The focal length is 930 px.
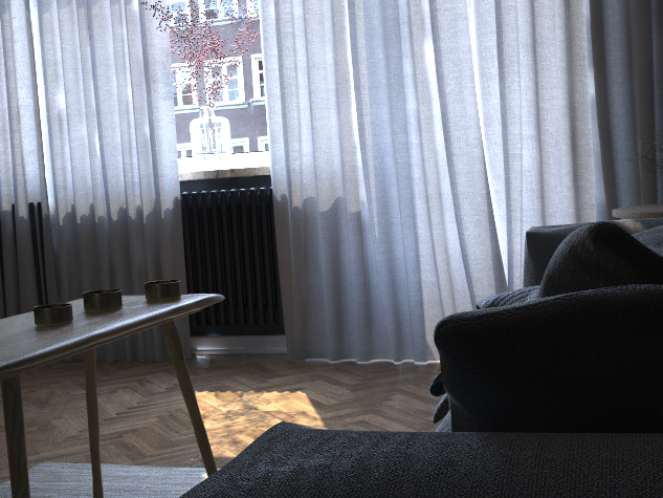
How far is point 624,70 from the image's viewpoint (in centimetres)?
348

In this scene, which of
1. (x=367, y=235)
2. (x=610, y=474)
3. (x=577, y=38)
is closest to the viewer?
(x=610, y=474)

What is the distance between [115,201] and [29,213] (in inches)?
19.3

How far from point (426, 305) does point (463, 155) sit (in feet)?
2.03

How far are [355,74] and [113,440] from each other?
173 centimetres

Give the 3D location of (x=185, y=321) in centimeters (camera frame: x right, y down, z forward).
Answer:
(-65, 32, 414)

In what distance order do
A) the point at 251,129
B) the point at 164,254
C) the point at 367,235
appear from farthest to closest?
the point at 251,129, the point at 164,254, the point at 367,235

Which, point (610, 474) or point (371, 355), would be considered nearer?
point (610, 474)

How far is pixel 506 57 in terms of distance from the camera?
355cm

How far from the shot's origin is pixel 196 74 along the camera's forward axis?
442 centimetres

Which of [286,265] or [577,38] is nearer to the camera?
[577,38]

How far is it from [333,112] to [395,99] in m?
0.29

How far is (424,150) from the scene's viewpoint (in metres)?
3.65

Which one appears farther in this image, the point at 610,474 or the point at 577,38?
the point at 577,38

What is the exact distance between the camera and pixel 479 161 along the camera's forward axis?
3639mm

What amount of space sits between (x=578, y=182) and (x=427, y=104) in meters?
0.66

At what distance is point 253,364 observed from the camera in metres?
3.95

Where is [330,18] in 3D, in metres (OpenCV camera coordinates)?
(0.00, -0.94, 3.80)

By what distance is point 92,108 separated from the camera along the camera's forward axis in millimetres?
4122

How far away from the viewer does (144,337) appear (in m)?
4.16

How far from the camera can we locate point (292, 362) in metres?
3.94

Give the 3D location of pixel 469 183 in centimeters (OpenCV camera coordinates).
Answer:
(54, -25, 362)

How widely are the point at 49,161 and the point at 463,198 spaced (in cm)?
192
